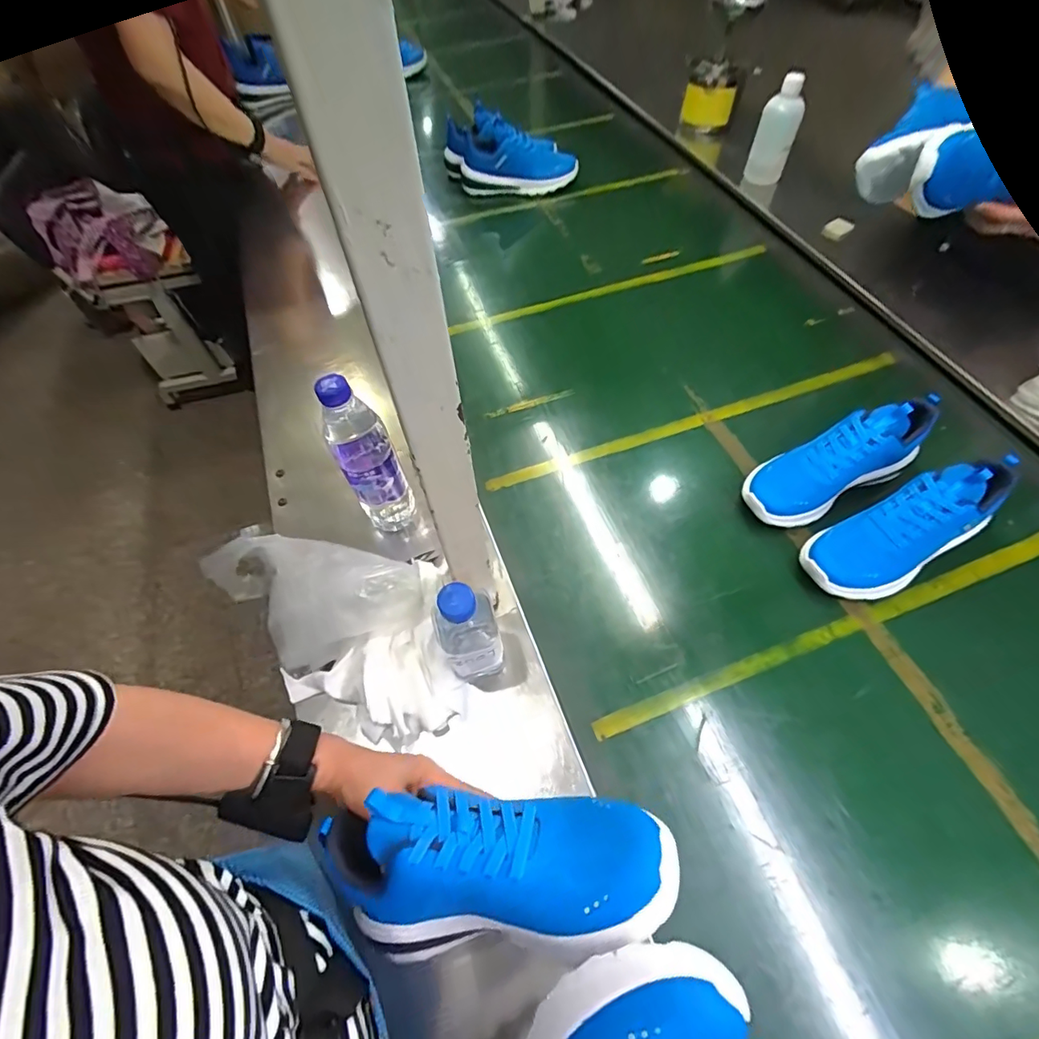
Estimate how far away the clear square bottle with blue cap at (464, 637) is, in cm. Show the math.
Edge pixels: (452, 581), (479, 678)
Physical size across the view ≈ 10.0 cm
Apparent size = √((479 − 452)² + (678 − 581)²) = 101 px
Focal length ≈ 500 px
Depth = focal length × physical size / apparent size = 500 × 10.0 / 101 = 49.5 cm
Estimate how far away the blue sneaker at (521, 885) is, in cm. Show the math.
Edge pixels: (327, 876), (679, 865)
Physical size across the view ≈ 24.3 cm
Apparent size = √((679 − 327)² + (876 − 865)²) = 352 px
Depth = focal length × physical size / apparent size = 500 × 24.3 / 352 = 34.5 cm
